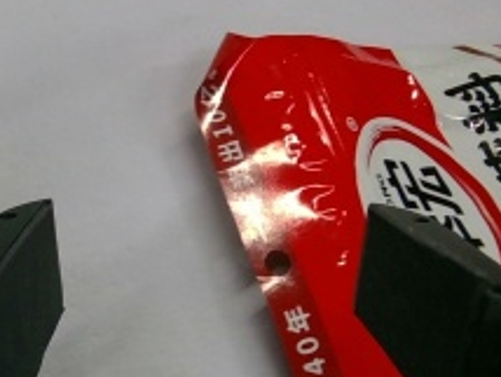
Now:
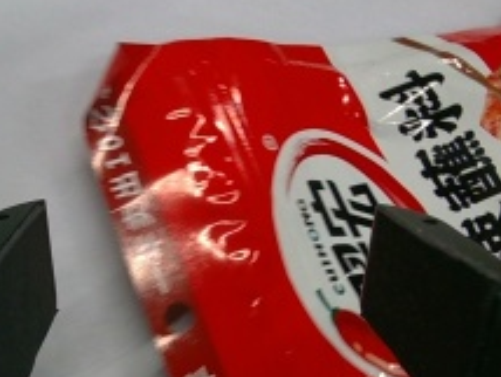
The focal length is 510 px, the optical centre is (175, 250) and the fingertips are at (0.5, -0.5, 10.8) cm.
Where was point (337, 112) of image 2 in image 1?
[407, 105]
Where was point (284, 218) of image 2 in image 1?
[366, 188]
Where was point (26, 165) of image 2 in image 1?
[137, 136]
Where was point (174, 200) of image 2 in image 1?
[271, 165]
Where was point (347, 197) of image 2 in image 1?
[418, 177]
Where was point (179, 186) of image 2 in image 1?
[275, 154]
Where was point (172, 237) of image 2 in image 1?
[271, 196]
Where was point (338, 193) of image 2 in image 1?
[410, 172]
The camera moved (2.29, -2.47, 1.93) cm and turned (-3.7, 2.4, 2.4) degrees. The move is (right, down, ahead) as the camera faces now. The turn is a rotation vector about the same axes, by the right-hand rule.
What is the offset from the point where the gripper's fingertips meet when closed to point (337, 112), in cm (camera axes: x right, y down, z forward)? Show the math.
Match in image 1: (407, 105)
Lens distortion: small
With the camera's turn undone = (407, 105) rotated by (3.7, -2.4, -2.4) degrees = (379, 62)
Disparity in y = 62 − 112 = -50 px
Pixels from centre = 62 − 250 = -188 px
Depth = (focal length × move down − pixels from centre × move ahead) ÷ disparity = (510 × (-2.47) − (-188) × 1.93) ÷ (-50) = (-1259.7 − (-362.84)) ÷ (-50) = -896.86 ÷ (-50) = 17.9 cm
Right of the camera = (x − centre x) × depth ÷ focal length = (337 − 175) × 17.9 ÷ 510 = 5.7 cm
Down from the camera = (y − centre y) × depth ÷ focal length = (112 − 250) × 17.9 ÷ 510 = -4.8 cm
From the fingertips = (right, down, depth) − fingertips = (5.7, -4.8, 17.9) − (0.5, -0.5, 10.8) = (5.2, -4.3, 7.1) cm
Between the fingers? no
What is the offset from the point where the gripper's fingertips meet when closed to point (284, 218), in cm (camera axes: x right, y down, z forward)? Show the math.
Match in image 1: (366, 188)
Lens distortion: small
With the camera's turn undone = (366, 188) rotated by (3.7, -2.4, -2.4) degrees = (340, 148)
Disparity in y = 148 − 218 = -70 px
Pixels from centre = 148 − 250 = -102 px
Depth = (focal length × move down − pixels from centre × move ahead) ÷ disparity = (510 × (-2.47) − (-102) × 1.93) ÷ (-70) = (-1259.7 − (-196.86)) ÷ (-70) = -1062.84 ÷ (-70) = 15.2 cm
Right of the camera = (x − centre x) × depth ÷ focal length = (284 − 175) × 15.2 ÷ 510 = 3.2 cm
Down from the camera = (y − centre y) × depth ÷ focal length = (218 − 250) × 15.2 ÷ 510 = -1.0 cm
From the fingertips = (right, down, depth) − fingertips = (3.2, -1.0, 15.2) − (0.5, -0.5, 10.8) = (2.7, -0.5, 4.4) cm
Between the fingers? no
